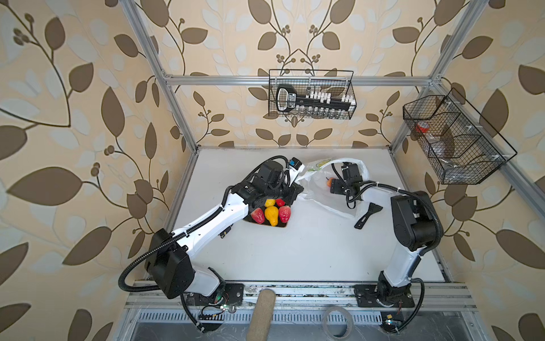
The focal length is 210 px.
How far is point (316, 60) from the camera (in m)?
0.885
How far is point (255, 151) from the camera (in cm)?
122.9
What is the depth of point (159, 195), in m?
0.944
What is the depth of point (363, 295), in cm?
74.8
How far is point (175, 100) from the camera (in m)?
1.026
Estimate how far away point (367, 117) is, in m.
1.104
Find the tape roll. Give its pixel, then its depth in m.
(349, 319), 0.697 m
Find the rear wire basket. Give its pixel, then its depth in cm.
(288, 97), 85.0 cm
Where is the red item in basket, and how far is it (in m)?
(422, 127), 0.892 m
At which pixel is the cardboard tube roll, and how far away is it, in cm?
(261, 318), 67.9 cm
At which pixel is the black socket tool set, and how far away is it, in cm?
(322, 104), 83.8 cm
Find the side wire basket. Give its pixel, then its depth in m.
(462, 148), 0.741 m
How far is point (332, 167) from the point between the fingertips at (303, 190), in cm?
15.9
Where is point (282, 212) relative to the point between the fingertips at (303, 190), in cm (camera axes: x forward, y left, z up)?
14.5, 7.3, -10.9
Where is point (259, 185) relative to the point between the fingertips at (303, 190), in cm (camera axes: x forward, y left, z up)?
-16.8, 14.2, 3.1
